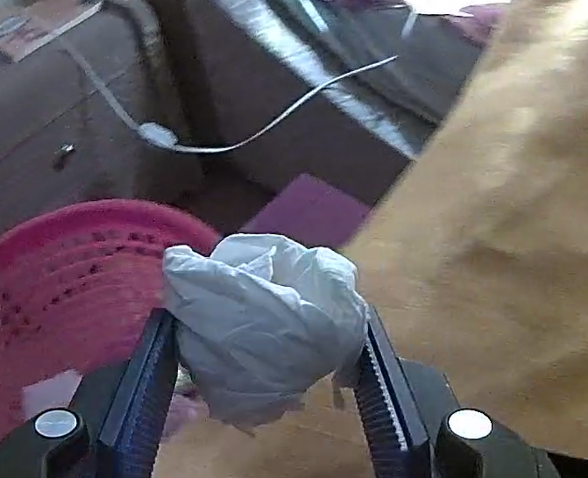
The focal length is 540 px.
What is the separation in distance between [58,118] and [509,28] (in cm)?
67.7

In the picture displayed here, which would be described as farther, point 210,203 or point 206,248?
point 210,203

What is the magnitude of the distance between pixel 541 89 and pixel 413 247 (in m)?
0.109

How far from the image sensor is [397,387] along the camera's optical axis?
93mm

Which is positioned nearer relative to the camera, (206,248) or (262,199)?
(206,248)

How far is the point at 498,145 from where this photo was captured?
0.691 feet

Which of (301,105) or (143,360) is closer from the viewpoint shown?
(143,360)

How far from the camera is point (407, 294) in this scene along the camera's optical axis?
172 millimetres

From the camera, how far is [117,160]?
0.886 meters

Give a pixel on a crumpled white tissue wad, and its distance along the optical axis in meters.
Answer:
(267, 318), 0.107 meters

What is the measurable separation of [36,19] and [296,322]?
0.918 metres

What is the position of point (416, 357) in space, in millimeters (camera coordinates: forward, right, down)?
(156, 36, 35)

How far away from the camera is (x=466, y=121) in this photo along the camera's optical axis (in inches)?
9.76

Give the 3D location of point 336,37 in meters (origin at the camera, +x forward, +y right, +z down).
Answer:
(0.708, 0.060, -0.276)

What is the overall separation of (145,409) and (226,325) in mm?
26

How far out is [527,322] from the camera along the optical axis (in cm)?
15.6

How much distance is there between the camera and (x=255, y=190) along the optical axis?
3.478ft

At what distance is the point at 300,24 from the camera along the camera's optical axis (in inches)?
28.66
